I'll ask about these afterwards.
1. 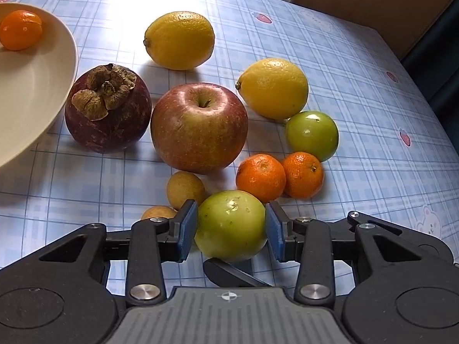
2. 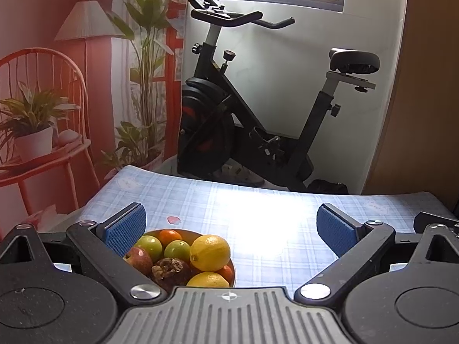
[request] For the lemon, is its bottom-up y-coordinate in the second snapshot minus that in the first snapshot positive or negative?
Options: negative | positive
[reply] negative
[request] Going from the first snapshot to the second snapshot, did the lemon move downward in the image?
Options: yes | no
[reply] yes
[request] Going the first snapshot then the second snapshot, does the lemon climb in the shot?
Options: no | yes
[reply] no
